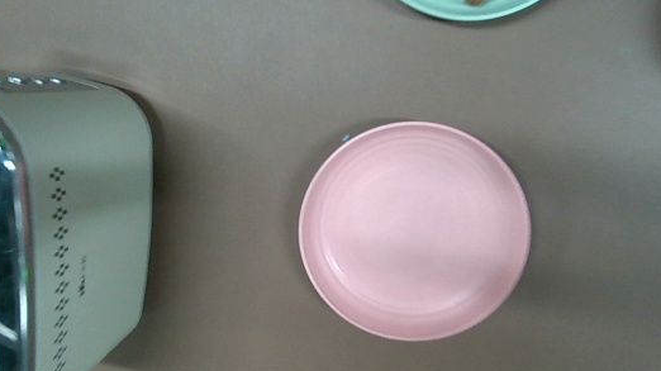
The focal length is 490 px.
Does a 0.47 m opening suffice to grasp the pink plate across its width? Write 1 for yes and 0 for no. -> 1
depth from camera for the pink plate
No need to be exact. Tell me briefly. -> 0.44 m, roughly.
